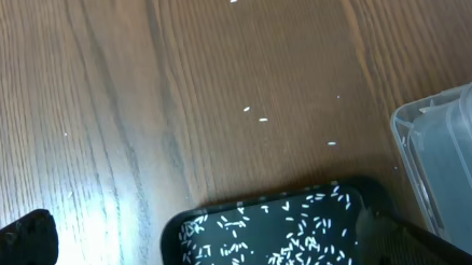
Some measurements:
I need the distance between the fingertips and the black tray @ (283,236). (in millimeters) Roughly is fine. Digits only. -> 240
